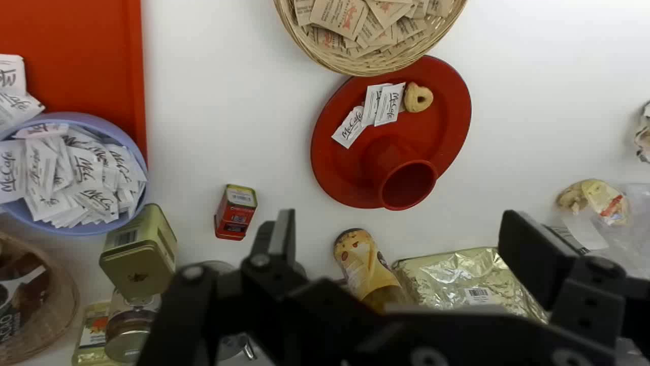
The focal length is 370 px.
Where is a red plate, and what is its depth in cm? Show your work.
Position in the image: (325, 148)
Opposite edges: (313, 170), (467, 89)
Apparent span = sqrt((467 - 313)**2 + (170 - 89)**2) = 174 px
Physical span ~ 26.5 cm
Distance = focal length * physical span / apparent span = 370 * 26.5 / 174 = 56.4 cm
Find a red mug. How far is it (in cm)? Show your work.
Position in the image: (406, 185)
Opposite edges: (381, 137), (417, 203)
Apparent span = sqrt((417 - 381)**2 + (203 - 137)**2) = 75 px
Physical span ~ 11.8 cm
Distance = focal length * physical span / apparent span = 370 * 11.8 / 75 = 58.2 cm
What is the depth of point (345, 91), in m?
0.51
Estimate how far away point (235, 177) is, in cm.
55.3
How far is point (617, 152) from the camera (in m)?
0.76
